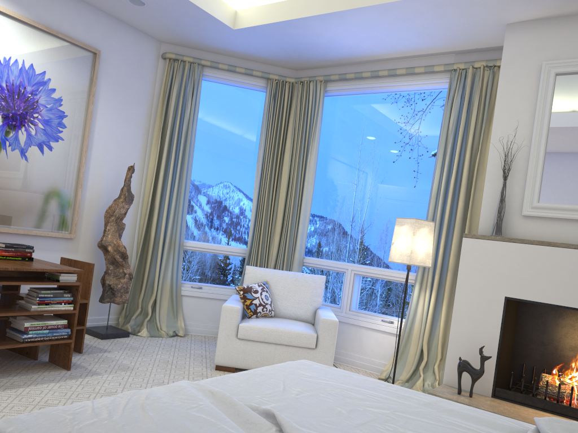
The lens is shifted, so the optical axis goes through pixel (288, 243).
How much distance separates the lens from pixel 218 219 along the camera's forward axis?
455 centimetres

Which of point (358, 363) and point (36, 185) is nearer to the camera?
point (36, 185)

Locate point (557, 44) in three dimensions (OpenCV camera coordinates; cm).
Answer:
(162, -120, 302)

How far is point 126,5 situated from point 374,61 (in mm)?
1969

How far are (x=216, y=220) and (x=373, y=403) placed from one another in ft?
11.1

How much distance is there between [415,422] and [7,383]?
226 centimetres

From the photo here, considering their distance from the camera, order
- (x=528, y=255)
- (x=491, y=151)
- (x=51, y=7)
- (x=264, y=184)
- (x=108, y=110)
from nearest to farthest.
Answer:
(x=528, y=255) < (x=491, y=151) < (x=51, y=7) < (x=108, y=110) < (x=264, y=184)

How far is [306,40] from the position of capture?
389 centimetres

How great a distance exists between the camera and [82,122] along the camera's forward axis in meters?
3.81

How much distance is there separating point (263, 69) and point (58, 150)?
6.27ft

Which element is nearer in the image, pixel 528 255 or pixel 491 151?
pixel 528 255

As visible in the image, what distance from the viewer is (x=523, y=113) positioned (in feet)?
10.2

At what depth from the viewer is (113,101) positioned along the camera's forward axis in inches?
158

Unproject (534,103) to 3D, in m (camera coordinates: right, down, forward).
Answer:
(1.51, -0.86, 3.06)

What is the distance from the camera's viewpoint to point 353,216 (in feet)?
13.9

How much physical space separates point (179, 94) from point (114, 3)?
0.88 meters

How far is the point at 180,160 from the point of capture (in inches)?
170

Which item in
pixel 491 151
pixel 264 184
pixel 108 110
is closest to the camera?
pixel 491 151

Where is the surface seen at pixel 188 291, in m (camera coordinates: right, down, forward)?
(-0.89, 0.43, 4.43)

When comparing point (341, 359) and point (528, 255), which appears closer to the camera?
point (528, 255)

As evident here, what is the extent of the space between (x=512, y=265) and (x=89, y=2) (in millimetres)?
3494

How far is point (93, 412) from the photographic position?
3.26 feet

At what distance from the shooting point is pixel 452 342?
3.14 meters
